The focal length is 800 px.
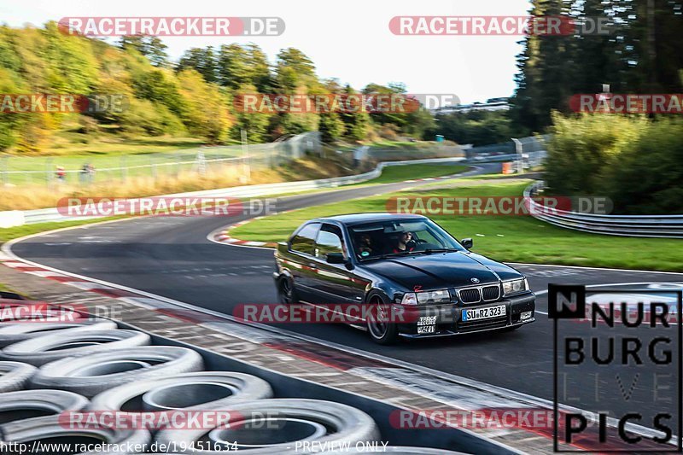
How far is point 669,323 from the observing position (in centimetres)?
944

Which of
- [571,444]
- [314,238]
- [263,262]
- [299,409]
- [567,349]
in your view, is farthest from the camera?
[263,262]

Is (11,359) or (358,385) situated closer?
(358,385)

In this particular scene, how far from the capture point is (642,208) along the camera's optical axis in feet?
87.9

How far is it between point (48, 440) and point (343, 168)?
61.3 metres

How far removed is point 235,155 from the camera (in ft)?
174

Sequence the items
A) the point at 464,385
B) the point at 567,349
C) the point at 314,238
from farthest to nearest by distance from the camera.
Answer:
the point at 314,238, the point at 567,349, the point at 464,385

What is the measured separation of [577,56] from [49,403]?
72.1 m

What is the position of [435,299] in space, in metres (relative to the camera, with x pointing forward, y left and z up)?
(8.66, -1.03, -0.78)

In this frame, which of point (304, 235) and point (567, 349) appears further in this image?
point (304, 235)

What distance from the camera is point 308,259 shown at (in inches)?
421

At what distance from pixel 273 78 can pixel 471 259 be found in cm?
7087

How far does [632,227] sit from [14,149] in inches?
1808

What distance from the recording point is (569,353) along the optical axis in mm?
8172

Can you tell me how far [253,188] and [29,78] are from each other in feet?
97.8

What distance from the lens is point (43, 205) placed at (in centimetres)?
3494

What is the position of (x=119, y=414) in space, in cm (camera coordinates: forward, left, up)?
(534, 149, -126)

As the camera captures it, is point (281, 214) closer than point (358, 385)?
No

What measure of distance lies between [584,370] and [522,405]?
1.77m

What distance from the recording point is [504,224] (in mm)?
29438

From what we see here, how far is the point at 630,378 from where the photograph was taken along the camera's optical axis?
276 inches

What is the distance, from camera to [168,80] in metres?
77.4

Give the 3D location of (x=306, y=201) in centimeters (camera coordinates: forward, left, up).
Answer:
(4212, 183, 136)
